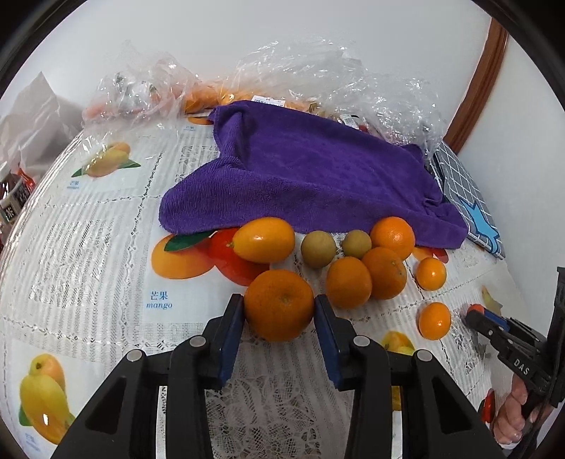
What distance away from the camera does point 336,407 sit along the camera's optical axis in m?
0.099

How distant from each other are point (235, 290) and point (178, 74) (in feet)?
1.075

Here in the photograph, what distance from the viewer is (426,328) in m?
0.140

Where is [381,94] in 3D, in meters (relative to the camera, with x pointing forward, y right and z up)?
(0.335, 0.213, 0.314)

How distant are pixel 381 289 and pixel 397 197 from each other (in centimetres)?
17.8

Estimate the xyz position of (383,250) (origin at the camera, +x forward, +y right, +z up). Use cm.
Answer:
(15.2, 7.9, -0.5)

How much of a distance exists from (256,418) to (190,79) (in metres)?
0.420

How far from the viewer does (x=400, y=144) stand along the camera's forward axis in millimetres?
367

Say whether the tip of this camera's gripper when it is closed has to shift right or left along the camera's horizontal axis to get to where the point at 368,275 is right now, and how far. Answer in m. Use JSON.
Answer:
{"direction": "right", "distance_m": 0.060}

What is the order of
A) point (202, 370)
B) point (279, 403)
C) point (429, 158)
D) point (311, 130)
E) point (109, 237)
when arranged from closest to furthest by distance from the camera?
1. point (202, 370)
2. point (279, 403)
3. point (109, 237)
4. point (311, 130)
5. point (429, 158)

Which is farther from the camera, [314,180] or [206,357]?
[314,180]

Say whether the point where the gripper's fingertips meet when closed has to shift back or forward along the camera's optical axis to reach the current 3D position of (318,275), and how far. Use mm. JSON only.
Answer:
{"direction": "forward", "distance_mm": 28}

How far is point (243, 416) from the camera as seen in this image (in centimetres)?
8.6

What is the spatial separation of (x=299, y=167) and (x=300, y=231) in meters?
0.095

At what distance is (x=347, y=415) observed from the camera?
96 mm

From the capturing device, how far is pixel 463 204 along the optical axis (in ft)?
1.082

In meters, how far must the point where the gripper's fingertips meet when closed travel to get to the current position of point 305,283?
0.025

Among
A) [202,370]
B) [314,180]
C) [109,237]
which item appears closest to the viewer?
[202,370]

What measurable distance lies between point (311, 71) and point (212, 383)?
475 mm

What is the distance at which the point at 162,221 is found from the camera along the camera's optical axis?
0.140 metres

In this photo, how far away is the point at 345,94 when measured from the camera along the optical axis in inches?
13.48

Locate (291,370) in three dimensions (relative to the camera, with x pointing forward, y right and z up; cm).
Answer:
(11.1, 0.7, -7.3)

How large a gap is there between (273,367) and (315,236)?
92 millimetres

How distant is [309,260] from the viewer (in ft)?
0.503

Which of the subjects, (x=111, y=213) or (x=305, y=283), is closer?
(x=305, y=283)

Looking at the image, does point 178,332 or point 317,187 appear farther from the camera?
point 317,187

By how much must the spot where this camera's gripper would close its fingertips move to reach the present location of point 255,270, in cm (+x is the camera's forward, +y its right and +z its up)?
(1.5, -1.6, 1.8)
